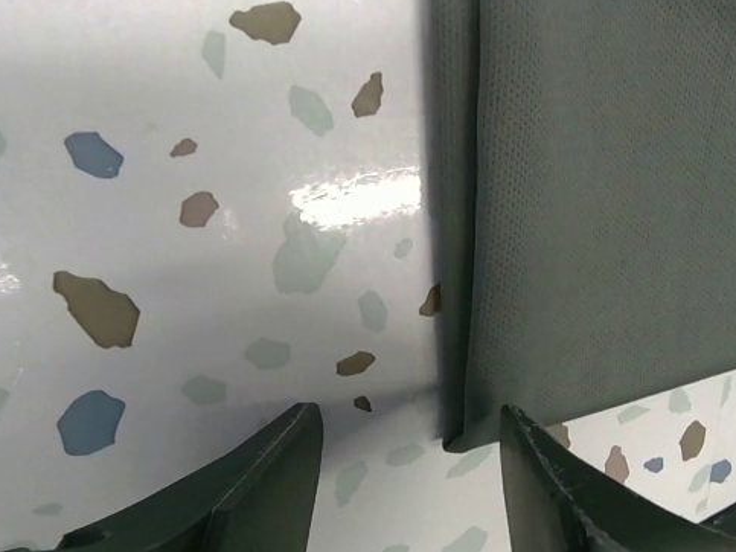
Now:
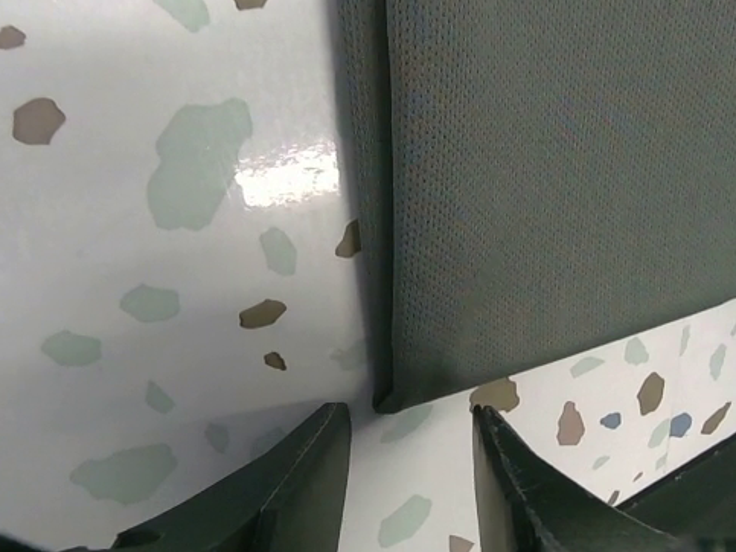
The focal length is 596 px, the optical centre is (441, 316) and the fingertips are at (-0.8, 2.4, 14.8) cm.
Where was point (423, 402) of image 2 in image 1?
[487, 443]
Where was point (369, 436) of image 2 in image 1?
[435, 472]
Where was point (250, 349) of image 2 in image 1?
[343, 394]
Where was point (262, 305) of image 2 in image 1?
[356, 356]
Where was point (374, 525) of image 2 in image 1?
out of view
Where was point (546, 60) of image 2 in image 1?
[607, 149]
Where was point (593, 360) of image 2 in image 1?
[639, 409]
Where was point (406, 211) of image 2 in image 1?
[481, 277]
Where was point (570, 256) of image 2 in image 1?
[622, 317]
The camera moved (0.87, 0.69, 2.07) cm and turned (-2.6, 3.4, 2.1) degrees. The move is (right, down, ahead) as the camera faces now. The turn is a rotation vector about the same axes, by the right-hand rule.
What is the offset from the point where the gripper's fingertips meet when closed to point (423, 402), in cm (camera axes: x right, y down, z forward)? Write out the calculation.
Match in image 1: (487, 443)
Lens distortion: small
Without the rotation = (487, 443) rotated by (2.6, -3.4, -2.1) degrees = (455, 414)
Shift in x = 455 - 423 = 32 px
Pixels from centre = 455 - 441 = 14 px
Depth = (focal length * move right - pixels from centre * move ahead) / shift = (596 * 0.87 - 14 * 2.07) / 32 = (518.52 - 28.98) / 32 = 489.54 / 32 = 15.3 cm
Right of the camera = (x - centre x) * depth / focal length = (423 - 441) * 15.3 / 596 = -0.5 cm
Down from the camera = (y - centre y) * depth / focal length = (402 - 316) * 15.3 / 596 = 2.2 cm
From the fingertips = (right, down, depth) - fingertips = (-0.5, 2.2, 15.3) - (-0.8, 2.4, 14.8) = (0.3, -0.2, 0.5) cm
If I closed now, would that point be between the fingertips? yes
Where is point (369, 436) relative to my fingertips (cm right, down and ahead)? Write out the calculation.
Match in image 1: (435, 472)
Lens distortion: small
Without the rotation = (435, 472) rotated by (2.6, -3.4, -2.1) degrees = (405, 444)
Shift in x = 405 - 369 = 36 px
Pixels from centre = 405 - 441 = -36 px
Depth = (focal length * move right - pixels from centre * move ahead) / shift = (596 * 0.87 - (-36) * 2.07) / 36 = (518.52 - (-74.52)) / 36 = 593.04 / 36 = 16.5 cm
Right of the camera = (x - centre x) * depth / focal length = (369 - 441) * 16.5 / 596 = -2.0 cm
Down from the camera = (y - centre y) * depth / focal length = (436 - 316) * 16.5 / 596 = 3.3 cm
From the fingertips = (right, down, depth) - fingertips = (-2.0, 3.3, 16.5) - (-0.8, 2.4, 14.8) = (-1.2, 0.9, 1.7) cm
If I closed now, would that point be between the fingertips? no
